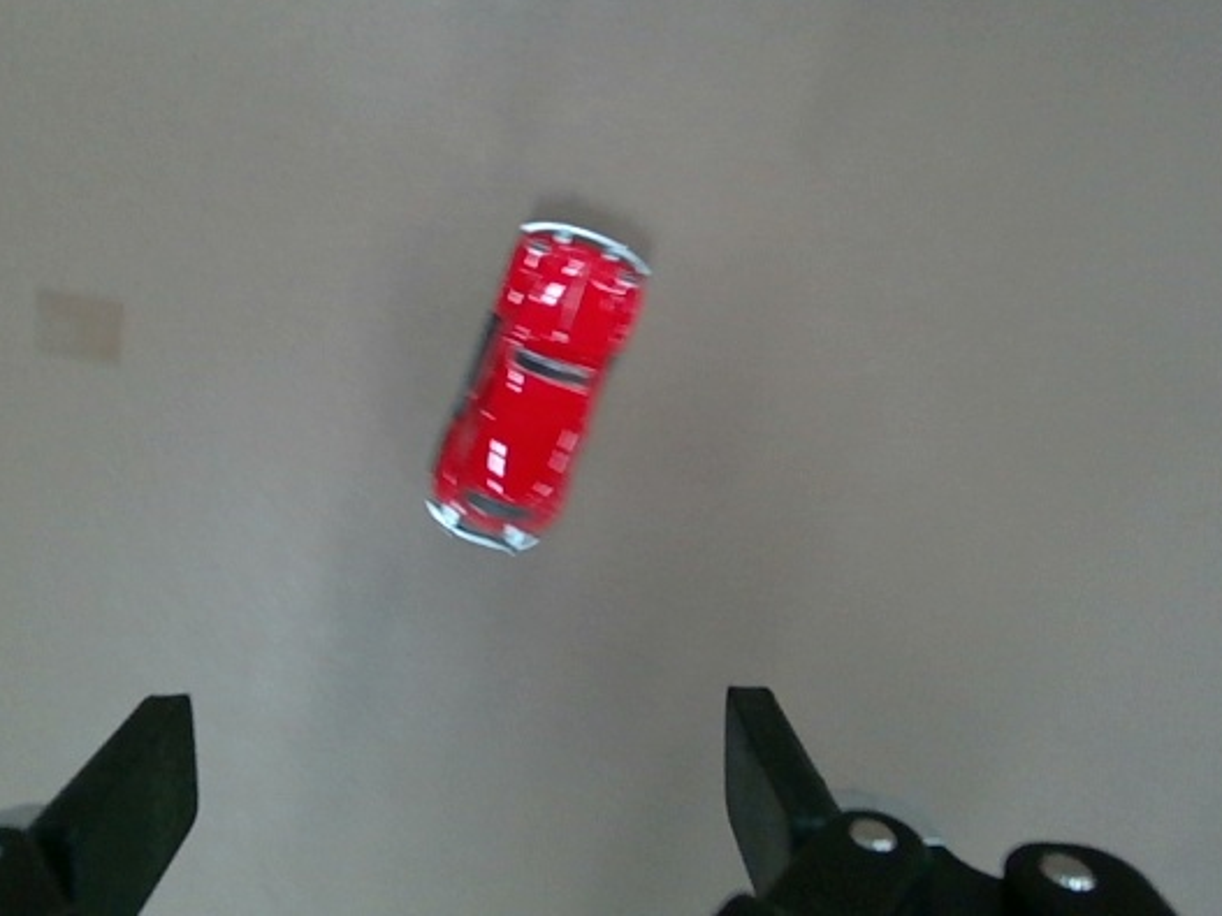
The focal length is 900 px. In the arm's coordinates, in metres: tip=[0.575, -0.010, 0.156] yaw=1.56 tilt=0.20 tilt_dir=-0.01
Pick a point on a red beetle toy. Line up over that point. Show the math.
Red beetle toy: at (543, 388)
Where the gripper would land: (490, 443)
Offset right in the picture: about 0.018 m
Offset up in the picture: about 0.018 m
Picture right, in the arm's axes = (cos(yaw), sin(yaw)) = (cos(1.56), sin(1.56)) = (0.011, 1.000)
Picture up, in the arm's axes = (-sin(yaw), cos(yaw)) = (-1.000, 0.011)
Move = offset right * picture right + offset up * picture up = 0.018 * (0.011, 1.000) + 0.018 * (-1.000, 0.011) = (-0.018, 0.018) m
Goal = tip + move = (0.575, -0.010) + (-0.018, 0.018) = (0.557, 0.008) m
Length of the move = sqrt((-0.018)^2 + 0.018^2) = 0.025 m
Lined up before moving (within 0.02 m)? 0.025 >= 0.02, so no
